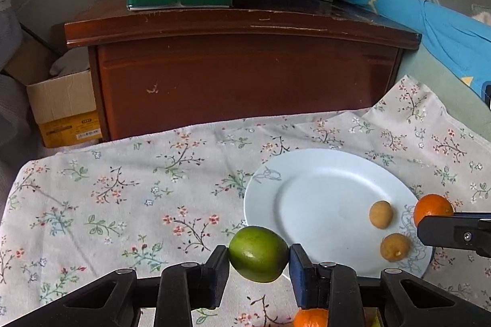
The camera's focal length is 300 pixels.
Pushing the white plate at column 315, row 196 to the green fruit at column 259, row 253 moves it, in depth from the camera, closer
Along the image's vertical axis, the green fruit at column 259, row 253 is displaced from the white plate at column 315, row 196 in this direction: down.
